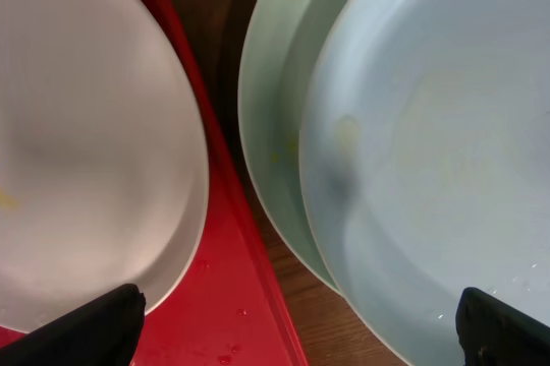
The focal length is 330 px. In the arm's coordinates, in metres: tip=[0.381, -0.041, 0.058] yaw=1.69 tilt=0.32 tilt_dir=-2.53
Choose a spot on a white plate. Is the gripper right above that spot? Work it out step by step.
White plate: pixel (67, 153)
Spot straight below the gripper: (314, 250)
Error right in the image ~ -0.125 m
Error up in the image ~ 0.038 m
Image right, in the arm's axes = (cos(yaw), sin(yaw)) = (cos(1.69), sin(1.69)) = (-0.119, 0.993)
Image up, in the arm's axes = (-sin(yaw), cos(yaw)) = (-0.993, -0.119)
Move = error right * image right + error up * image up = -0.125 * (-0.119, 0.993) + 0.038 * (-0.993, -0.119) = (-0.023, -0.129) m
Goal = tip + move = (0.381, -0.041) + (-0.023, -0.129) = (0.358, -0.170) m
Length of the move = sqrt((-0.023)**2 + (-0.129)**2) = 0.131 m
Lined up (within 0.02 m)? 0.131 >= 0.02, so no
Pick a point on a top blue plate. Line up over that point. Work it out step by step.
Top blue plate: pixel (464, 174)
Spot straight below the gripper: (314, 250)
Error right in the image ~ 0.061 m
Error up in the image ~ 0.032 m
Image right, in the arm's axes = (cos(yaw), sin(yaw)) = (cos(1.69), sin(1.69)) = (-0.119, 0.993)
Image up, in the arm's axes = (-sin(yaw), cos(yaw)) = (-0.993, -0.119)
Move = error right * image right + error up * image up = 0.061 * (-0.119, 0.993) + 0.032 * (-0.993, -0.119) = (-0.039, 0.057) m
Goal = tip + move = (0.381, -0.041) + (-0.039, 0.057) = (0.342, 0.016) m
Length of the move = sqrt((-0.039)**2 + 0.057**2) = 0.069 m
Lined up to begin with (within 0.02 m)? 0.069 >= 0.02, so no
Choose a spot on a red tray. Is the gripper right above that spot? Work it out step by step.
Red tray: pixel (220, 315)
Spot straight below the gripper: (314, 250)
Error right in the image ~ -0.052 m
Error up in the image ~ -0.047 m
Image right, in the arm's axes = (cos(yaw), sin(yaw)) = (cos(1.69), sin(1.69)) = (-0.119, 0.993)
Image up, in the arm's axes = (-sin(yaw), cos(yaw)) = (-0.993, -0.119)
Move = error right * image right + error up * image up = -0.052 * (-0.119, 0.993) + (-0.047) * (-0.993, -0.119) = (0.053, -0.046) m
Goal = tip + move = (0.381, -0.041) + (0.053, -0.046) = (0.434, -0.087) m
Length of the move = sqrt(0.053**2 + (-0.046)**2) = 0.070 m
Lined up (within 0.02 m)? 0.070 >= 0.02, so no
